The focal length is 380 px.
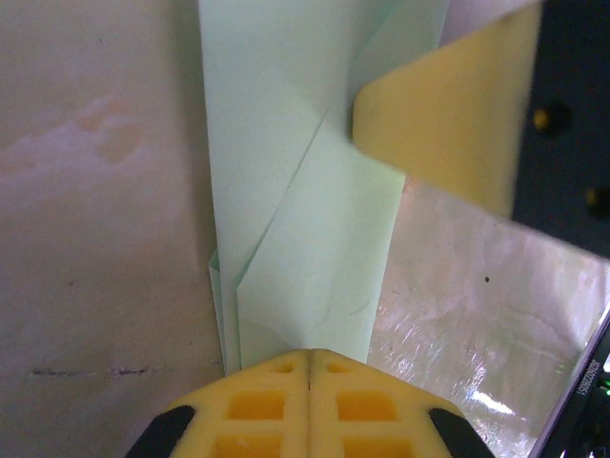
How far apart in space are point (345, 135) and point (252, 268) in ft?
0.129

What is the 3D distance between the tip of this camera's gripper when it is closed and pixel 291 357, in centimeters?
1.2

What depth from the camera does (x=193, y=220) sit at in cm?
7.1

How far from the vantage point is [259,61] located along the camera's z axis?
0.241 ft

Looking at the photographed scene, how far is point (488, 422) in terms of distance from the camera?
188mm

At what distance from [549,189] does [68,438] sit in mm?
92

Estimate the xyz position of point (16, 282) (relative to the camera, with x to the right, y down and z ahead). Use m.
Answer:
(-0.042, 0.008, 0.055)

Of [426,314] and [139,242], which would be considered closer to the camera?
[139,242]

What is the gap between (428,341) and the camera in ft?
0.446

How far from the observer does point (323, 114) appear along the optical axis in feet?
0.281

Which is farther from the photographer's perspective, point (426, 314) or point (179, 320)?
point (426, 314)

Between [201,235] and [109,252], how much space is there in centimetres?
1.7

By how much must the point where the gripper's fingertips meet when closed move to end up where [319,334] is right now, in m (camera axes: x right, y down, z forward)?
(0.003, -0.003, 0.001)

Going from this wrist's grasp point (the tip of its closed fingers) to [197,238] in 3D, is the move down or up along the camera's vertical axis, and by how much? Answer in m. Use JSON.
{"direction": "up", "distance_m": 0.028}

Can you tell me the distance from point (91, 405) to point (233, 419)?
0.024m

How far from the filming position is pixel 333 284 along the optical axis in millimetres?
96

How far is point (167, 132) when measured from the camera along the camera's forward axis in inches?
2.59

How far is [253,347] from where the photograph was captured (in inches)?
3.26

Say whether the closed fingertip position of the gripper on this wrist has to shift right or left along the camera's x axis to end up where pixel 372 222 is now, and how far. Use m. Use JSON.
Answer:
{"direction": "right", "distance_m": 0.017}

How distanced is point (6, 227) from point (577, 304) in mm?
331

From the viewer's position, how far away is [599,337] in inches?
13.18

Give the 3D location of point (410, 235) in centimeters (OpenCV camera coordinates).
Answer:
(3.3, 0.2, 11.8)

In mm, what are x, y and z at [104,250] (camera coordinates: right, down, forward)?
(-33, 4, 62)

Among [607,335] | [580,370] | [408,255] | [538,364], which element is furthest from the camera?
[607,335]

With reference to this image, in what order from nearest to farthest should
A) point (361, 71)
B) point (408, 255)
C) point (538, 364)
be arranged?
point (361, 71) → point (408, 255) → point (538, 364)

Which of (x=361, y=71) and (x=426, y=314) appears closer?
(x=361, y=71)
